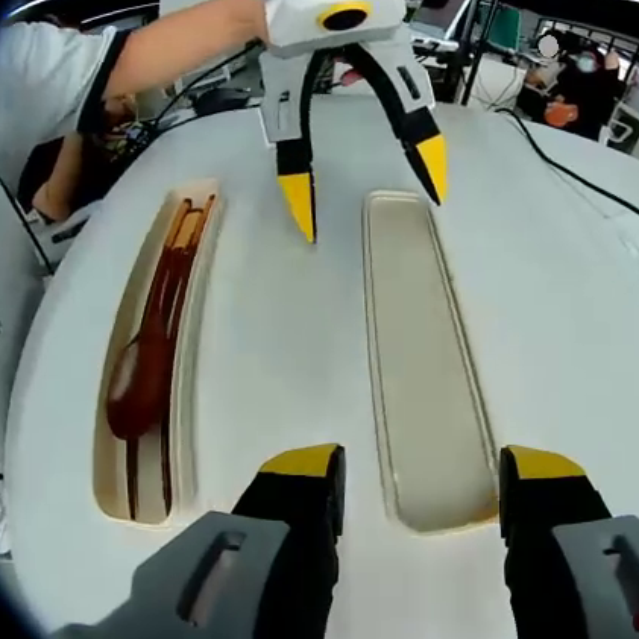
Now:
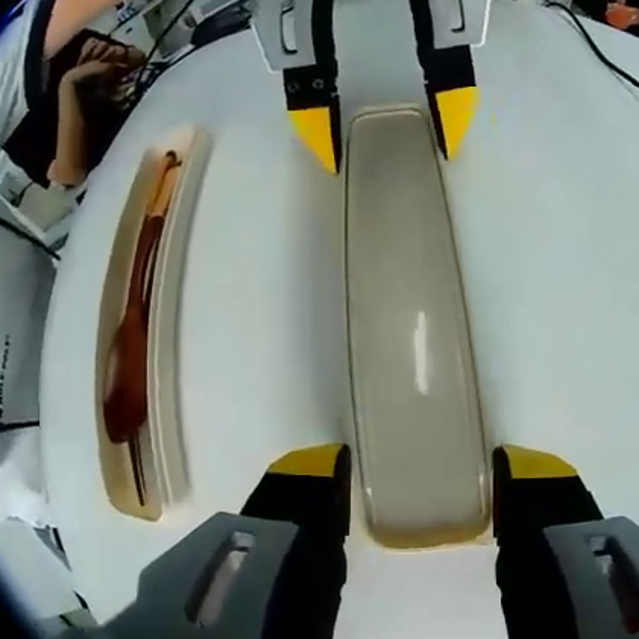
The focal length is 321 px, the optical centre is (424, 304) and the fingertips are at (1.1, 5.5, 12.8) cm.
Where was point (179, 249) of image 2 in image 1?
[202, 279]
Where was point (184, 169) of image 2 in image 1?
[211, 213]
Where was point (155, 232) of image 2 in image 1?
[178, 262]
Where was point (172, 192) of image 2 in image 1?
[199, 230]
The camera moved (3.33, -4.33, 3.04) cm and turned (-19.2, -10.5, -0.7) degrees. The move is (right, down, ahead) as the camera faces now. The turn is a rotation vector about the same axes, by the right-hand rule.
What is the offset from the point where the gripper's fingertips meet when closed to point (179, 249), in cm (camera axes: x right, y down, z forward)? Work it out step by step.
In image 1: (202, 279)
Lens distortion: too large to triangulate
Estimated depth ≈ 14.2 cm
Right of the camera ≈ -13.9 cm
Down from the camera ≈ -3.1 cm
Offset = (right, down, depth) − fingertips = (-13.9, -3.1, 14.2) − (1.1, 5.5, 12.8) = (-15.0, -8.6, 1.4) cm
Would the fingertips close on that exact spot? no
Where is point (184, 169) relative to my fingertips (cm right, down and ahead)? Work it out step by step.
In image 1: (211, 213)
Lens distortion: too large to triangulate
Estimated depth ≈ 14.4 cm
Right of the camera ≈ -14.8 cm
Down from the camera ≈ -8.4 cm
Offset = (right, down, depth) − fingertips = (-14.8, -8.4, 14.4) − (1.1, 5.5, 12.8) = (-15.9, -13.9, 1.6) cm
Would the fingertips close on that exact spot? no
